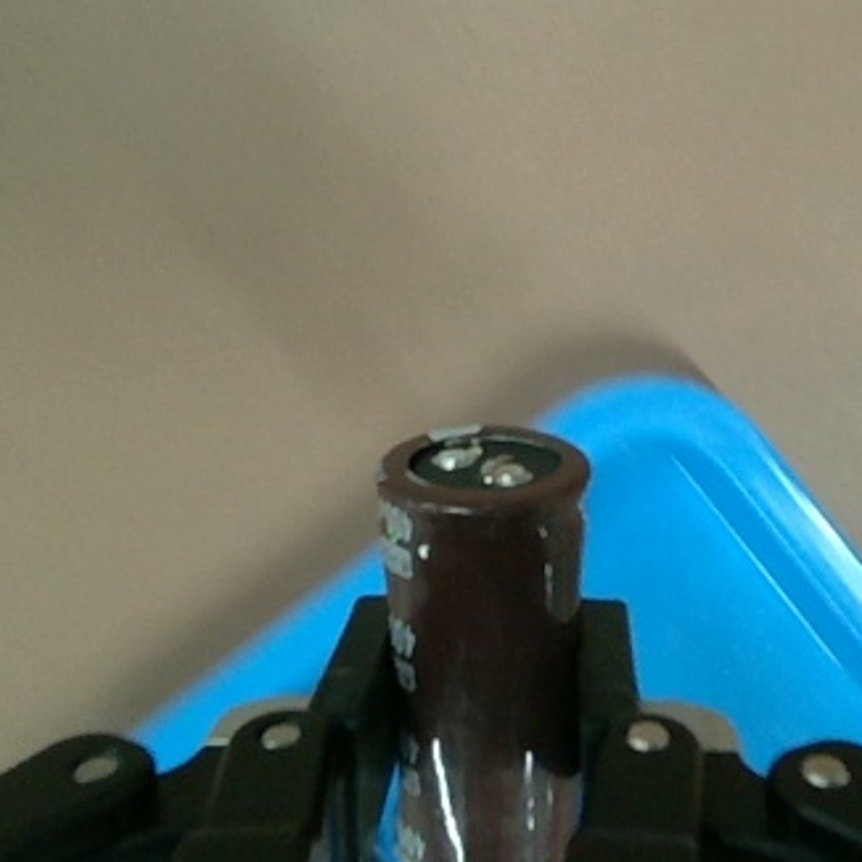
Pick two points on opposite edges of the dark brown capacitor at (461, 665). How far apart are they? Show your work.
True size ≈ 2.6 cm
Opposite edges: (392, 665), (580, 665)
Size in pixels = 580 − 392 = 188 px
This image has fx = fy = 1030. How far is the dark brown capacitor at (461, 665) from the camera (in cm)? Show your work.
Depth = focal length × true size / size in pixels = 1030 × 2.6 / 188 = 14.2 cm
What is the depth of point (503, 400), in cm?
30.2
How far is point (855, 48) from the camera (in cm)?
28.7
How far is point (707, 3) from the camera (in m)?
0.288
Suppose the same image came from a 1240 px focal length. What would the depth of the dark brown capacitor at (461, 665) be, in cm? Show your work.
Depth = focal length × true size / size in pixels = 1240 × 2.6 / 188 = 17.1 cm
